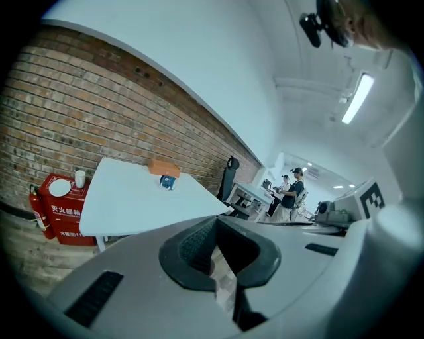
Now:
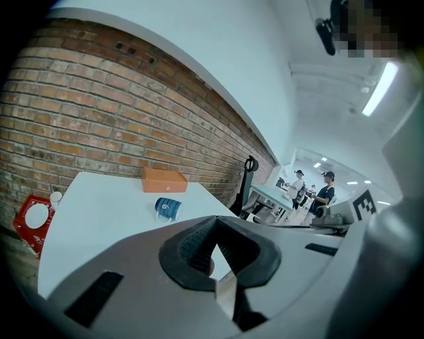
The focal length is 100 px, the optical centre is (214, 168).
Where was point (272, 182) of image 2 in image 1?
[257, 182]
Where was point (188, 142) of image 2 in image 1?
[182, 143]
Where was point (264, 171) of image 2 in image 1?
[247, 171]
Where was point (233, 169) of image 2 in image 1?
[218, 166]
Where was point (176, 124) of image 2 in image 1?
[175, 129]
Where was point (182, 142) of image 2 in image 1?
[178, 142]
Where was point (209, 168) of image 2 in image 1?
[197, 163]
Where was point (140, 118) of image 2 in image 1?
[151, 124]
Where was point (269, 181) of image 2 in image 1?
[255, 181]
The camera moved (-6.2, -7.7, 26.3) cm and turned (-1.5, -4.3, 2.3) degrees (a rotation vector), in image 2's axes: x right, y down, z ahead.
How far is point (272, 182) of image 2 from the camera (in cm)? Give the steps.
Same point in image 1: (257, 182)
Lens distortion: too large to triangulate
Depth by eye ≈ 252.1 cm
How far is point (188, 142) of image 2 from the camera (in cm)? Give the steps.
Same point in image 1: (182, 143)
Lens distortion: small
With the camera's turn undone = (182, 143) rotated by (1.5, 4.3, -2.3) degrees = (189, 142)
Shift in x = 189 − 188 = 1 px, too small to triangulate
Depth by eye ≈ 64.4 cm
